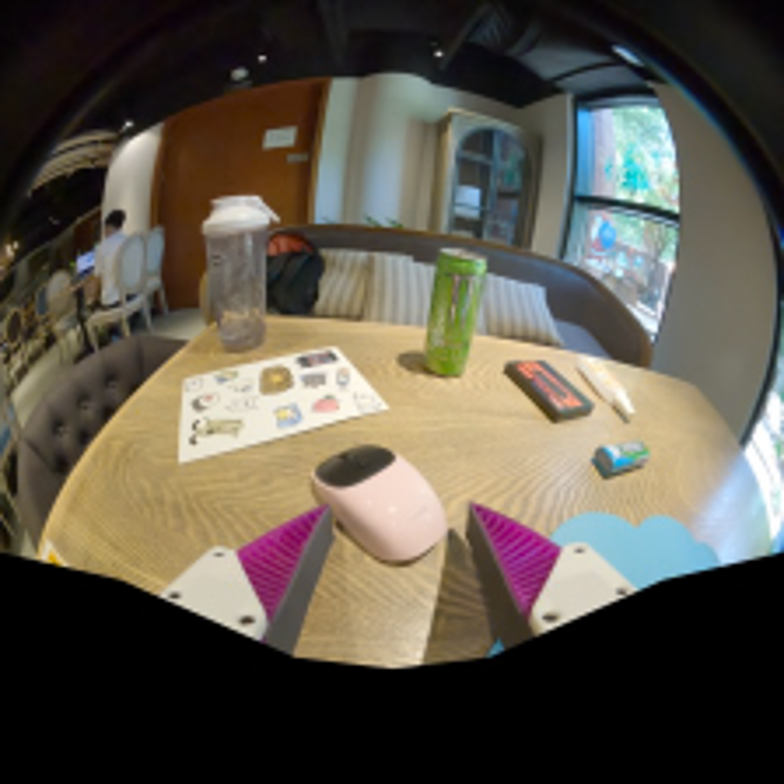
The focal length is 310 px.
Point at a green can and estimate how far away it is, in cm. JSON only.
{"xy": [460, 288], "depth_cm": 31.9}
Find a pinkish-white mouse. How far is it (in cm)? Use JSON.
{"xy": [383, 502], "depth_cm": 18.6}
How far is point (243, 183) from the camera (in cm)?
215.0
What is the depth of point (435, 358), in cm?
37.2
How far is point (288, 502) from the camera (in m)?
0.21
